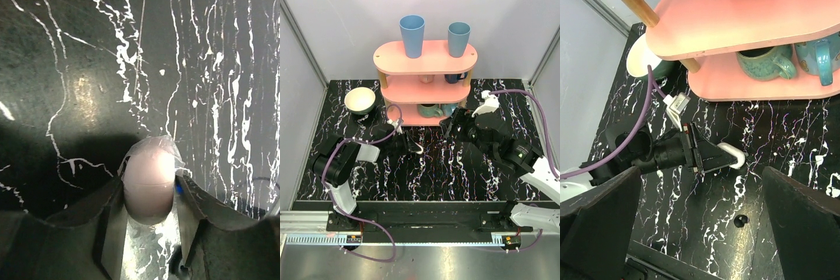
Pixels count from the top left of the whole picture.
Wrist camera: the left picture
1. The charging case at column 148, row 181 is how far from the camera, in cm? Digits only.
11.9
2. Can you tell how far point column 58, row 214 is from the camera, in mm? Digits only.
78
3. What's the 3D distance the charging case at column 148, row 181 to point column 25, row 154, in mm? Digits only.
59
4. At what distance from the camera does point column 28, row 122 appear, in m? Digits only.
0.109
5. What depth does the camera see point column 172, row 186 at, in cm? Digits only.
12.6
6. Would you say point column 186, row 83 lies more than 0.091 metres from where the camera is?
yes
